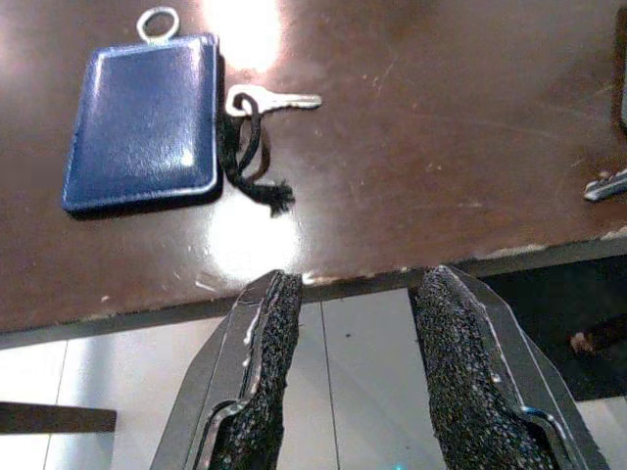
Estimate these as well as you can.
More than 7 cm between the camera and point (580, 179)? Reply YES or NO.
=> YES.
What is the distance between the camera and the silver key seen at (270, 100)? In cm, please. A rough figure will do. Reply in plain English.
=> That's 20 cm.
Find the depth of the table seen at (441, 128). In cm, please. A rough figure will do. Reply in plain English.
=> It's about 19 cm away.
